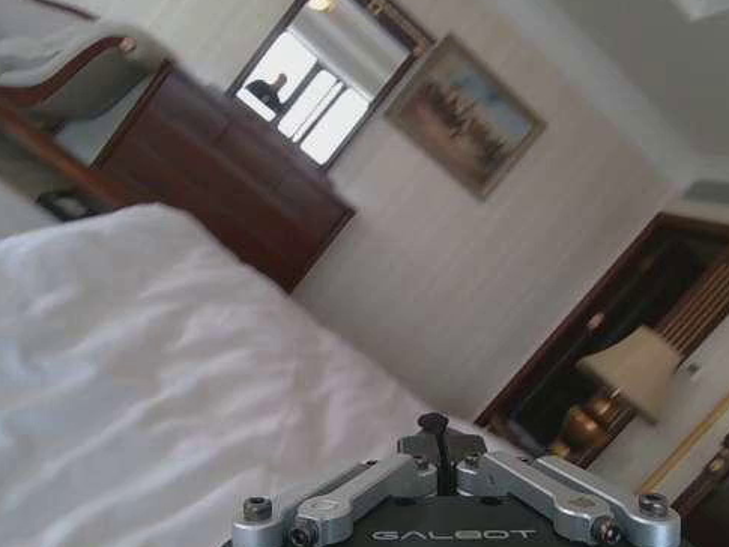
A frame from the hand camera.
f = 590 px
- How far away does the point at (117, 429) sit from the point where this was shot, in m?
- 0.66 meters, roughly.
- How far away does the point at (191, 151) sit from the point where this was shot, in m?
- 2.97 meters, roughly.
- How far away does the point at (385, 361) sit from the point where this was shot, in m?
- 3.77 meters, roughly.
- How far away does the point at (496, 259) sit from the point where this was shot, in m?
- 3.70 meters, roughly.
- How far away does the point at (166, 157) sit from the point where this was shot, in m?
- 2.97 meters, roughly.
